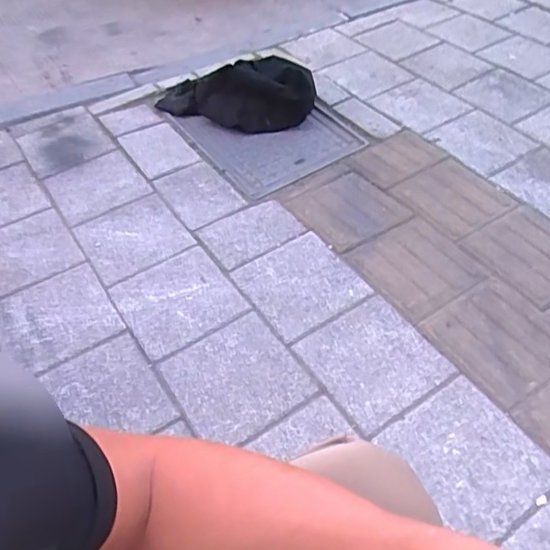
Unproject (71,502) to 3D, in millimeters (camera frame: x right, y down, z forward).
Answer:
(-110, 123, 285)

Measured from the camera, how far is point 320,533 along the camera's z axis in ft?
1.014

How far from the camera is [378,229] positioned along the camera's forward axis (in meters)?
1.307

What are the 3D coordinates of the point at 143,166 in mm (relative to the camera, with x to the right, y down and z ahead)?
(-368, -303, 1480)

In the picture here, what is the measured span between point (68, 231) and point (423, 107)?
110.3cm

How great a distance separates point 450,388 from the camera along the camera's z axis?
1014 mm

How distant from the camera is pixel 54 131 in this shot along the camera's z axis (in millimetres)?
1685

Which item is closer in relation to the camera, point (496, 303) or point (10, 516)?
point (10, 516)

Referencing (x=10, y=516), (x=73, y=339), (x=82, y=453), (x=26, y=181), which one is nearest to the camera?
(x=10, y=516)

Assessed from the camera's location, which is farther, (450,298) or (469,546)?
(450,298)

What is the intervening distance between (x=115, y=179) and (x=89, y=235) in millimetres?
215

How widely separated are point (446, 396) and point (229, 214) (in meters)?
0.704

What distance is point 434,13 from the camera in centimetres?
209.0

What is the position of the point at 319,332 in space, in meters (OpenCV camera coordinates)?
(0.094, 0.122, 1.112)

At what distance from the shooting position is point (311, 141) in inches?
62.33

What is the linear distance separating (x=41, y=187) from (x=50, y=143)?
8.60 inches

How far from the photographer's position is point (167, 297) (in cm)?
118.5

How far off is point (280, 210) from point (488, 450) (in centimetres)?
74.6

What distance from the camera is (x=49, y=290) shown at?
121.7cm

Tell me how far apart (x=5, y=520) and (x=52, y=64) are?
2.064 m

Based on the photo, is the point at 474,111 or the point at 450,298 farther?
the point at 474,111

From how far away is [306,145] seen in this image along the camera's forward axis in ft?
5.152

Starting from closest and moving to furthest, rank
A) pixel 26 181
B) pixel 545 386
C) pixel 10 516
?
pixel 10 516
pixel 545 386
pixel 26 181
